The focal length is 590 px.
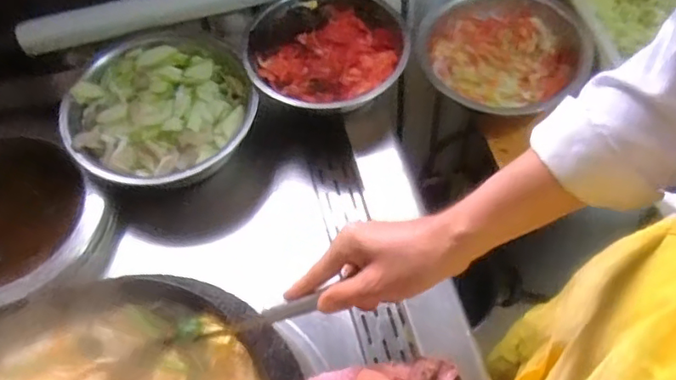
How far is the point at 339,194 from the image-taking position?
0.865m

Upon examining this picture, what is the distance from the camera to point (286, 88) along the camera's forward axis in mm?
852

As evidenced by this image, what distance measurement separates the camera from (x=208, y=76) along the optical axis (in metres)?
0.895

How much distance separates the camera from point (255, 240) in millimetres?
849

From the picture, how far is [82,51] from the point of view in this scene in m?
0.921

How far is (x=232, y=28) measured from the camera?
3.104ft

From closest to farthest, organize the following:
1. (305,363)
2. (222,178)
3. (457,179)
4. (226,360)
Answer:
(226,360), (305,363), (222,178), (457,179)

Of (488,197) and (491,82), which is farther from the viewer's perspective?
(491,82)

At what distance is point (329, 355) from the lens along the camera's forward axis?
0.710 metres

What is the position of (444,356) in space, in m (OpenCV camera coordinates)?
(0.124, 0.194, 0.674)

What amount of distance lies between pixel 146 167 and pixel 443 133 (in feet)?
1.897

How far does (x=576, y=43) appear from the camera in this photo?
0.958 m

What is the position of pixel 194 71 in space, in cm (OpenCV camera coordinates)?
(-21.0, -17.2, 89.1)

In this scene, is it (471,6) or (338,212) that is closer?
(338,212)

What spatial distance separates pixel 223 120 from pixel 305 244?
20.9 cm

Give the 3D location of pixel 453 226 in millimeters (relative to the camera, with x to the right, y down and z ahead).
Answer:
(88, 28, 449)

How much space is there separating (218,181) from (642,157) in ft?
2.201

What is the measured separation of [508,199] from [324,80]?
0.490 meters

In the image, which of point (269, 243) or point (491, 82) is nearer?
point (269, 243)

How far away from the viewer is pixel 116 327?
64.0 centimetres

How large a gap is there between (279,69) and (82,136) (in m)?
0.282

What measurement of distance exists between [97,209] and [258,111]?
25.6 cm

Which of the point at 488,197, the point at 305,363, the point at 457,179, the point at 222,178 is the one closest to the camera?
the point at 488,197
